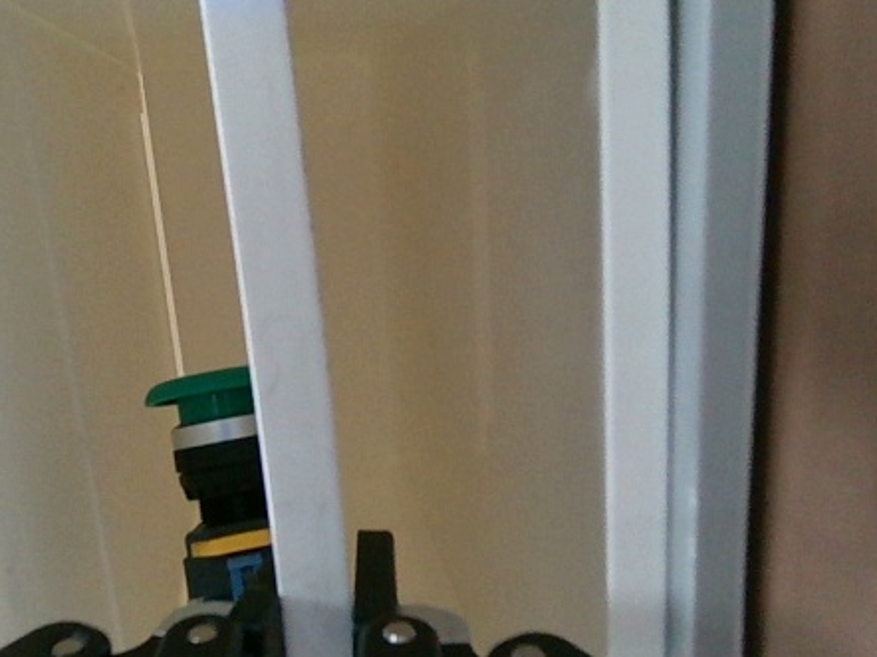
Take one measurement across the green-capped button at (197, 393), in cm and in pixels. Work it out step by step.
Physical size ≈ 1.2 cm
Opposite edges: (194, 374), (203, 422)
Size in the image = √((203 - 194)² + (422 - 374)²) = 49 px
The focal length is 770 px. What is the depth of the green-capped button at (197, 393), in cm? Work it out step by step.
Depth = focal length · physical size / size in the image = 770 · 1.2 / 49 = 18.9 cm
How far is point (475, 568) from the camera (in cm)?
31.6
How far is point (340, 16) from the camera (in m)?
0.260
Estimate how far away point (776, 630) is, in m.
0.147
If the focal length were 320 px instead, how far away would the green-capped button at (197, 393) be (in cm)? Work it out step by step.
Depth = focal length · physical size / size in the image = 320 · 1.2 / 49 = 7.8 cm
